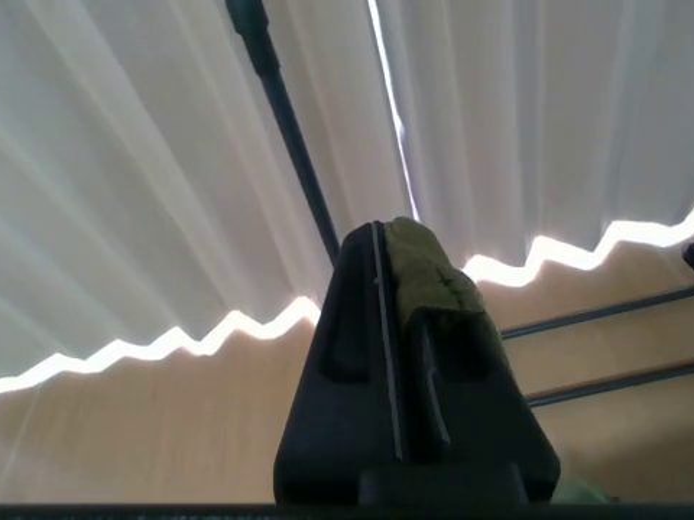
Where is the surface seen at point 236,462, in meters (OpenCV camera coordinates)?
(-0.252, 0.459, 1.057)

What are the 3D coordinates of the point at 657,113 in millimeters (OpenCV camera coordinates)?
(629, -298, 939)

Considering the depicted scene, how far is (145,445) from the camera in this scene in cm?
113.5

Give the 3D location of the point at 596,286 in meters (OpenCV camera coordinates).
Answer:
(0.603, 0.065, 1.128)

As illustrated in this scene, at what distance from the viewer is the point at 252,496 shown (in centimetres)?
99.3

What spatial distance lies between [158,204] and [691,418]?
1.128 m

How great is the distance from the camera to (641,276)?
3.673 feet

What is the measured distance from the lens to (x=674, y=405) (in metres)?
0.902

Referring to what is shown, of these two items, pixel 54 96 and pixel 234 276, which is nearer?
pixel 54 96

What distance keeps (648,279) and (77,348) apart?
145.3 cm

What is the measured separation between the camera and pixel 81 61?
0.748 meters

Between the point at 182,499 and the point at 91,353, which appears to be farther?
the point at 91,353

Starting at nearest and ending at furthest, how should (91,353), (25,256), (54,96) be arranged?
(54,96)
(25,256)
(91,353)

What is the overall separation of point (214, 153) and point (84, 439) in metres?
0.832

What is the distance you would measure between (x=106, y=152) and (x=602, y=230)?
3.647ft

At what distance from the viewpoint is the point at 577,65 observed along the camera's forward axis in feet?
2.789

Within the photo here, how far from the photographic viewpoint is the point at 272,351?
48.46 inches

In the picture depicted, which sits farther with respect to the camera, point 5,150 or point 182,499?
point 182,499

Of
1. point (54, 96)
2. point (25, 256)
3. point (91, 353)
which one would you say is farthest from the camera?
point (91, 353)

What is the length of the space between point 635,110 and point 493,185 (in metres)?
0.308

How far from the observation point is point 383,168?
0.951m

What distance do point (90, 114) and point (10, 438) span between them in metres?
0.949

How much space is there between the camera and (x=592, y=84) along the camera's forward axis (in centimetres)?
87.8
